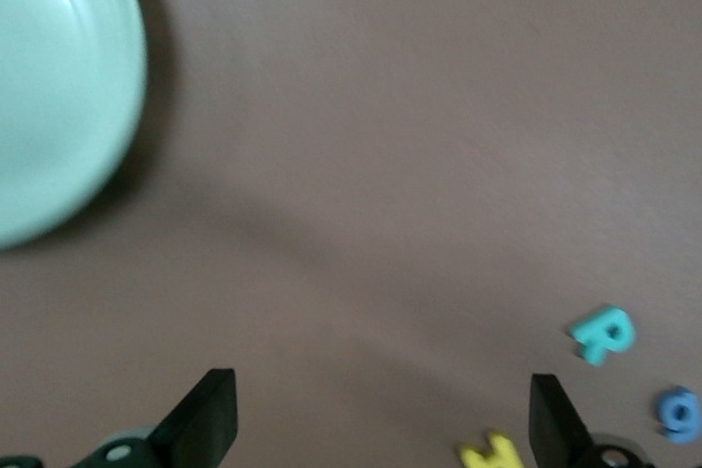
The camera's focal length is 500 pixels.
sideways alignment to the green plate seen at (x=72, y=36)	Left: 6 inches.
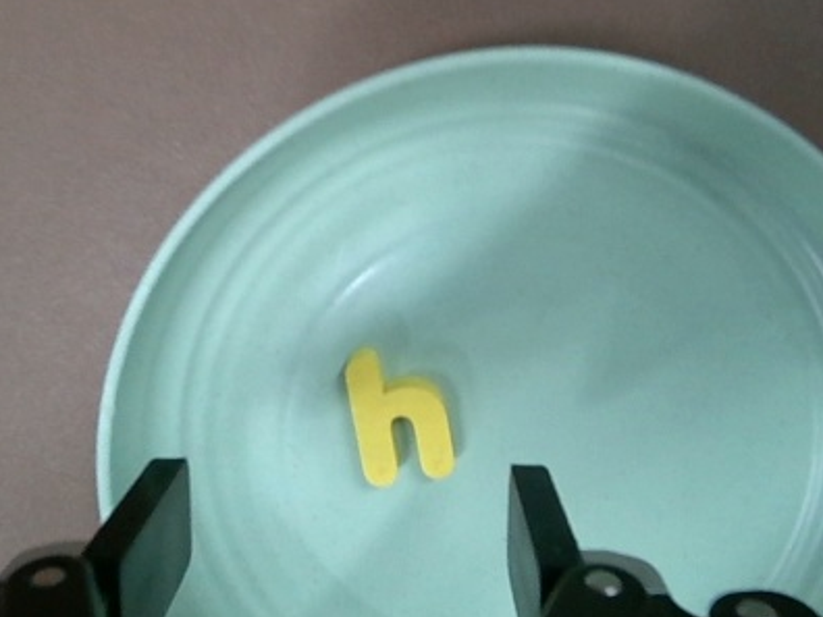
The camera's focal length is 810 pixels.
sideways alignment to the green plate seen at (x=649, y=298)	Right: 3 inches.
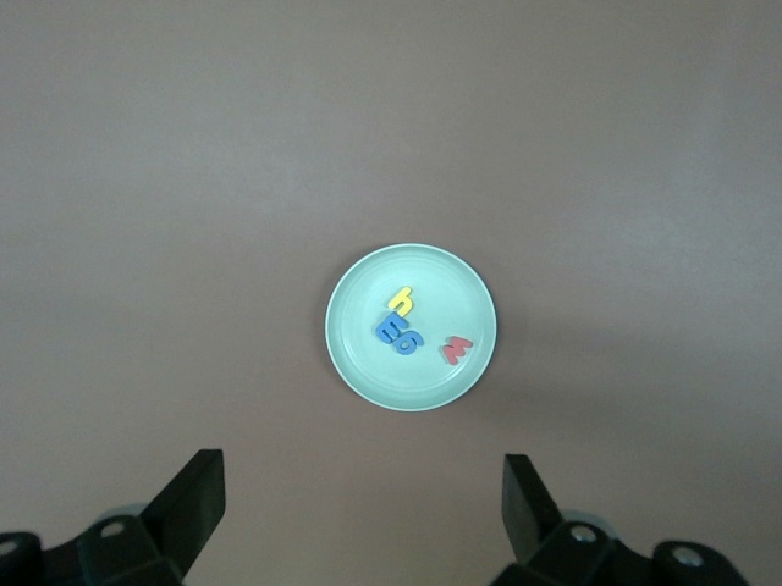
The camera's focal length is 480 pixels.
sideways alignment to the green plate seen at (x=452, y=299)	Right: 3 inches.
